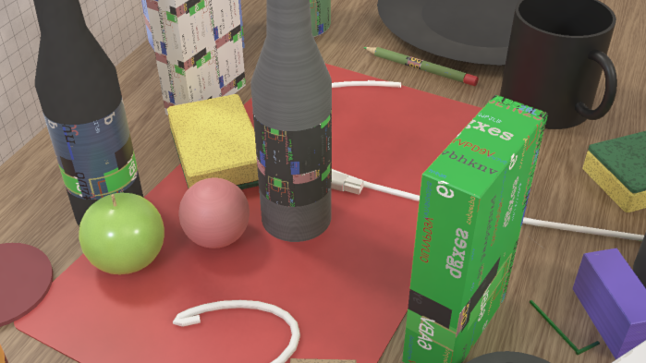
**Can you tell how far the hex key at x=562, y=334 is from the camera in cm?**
about 54.1 cm

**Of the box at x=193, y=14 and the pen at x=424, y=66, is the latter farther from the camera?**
yes

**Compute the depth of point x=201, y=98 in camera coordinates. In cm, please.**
about 73.4 cm

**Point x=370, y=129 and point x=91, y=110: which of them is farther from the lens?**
point x=370, y=129

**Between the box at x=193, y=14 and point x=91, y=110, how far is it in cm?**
about 17.6 cm

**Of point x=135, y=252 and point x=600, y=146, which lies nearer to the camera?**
point x=135, y=252

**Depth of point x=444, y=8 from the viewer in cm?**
about 91.1 cm

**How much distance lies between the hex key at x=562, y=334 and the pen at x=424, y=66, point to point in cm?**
about 36.0 cm

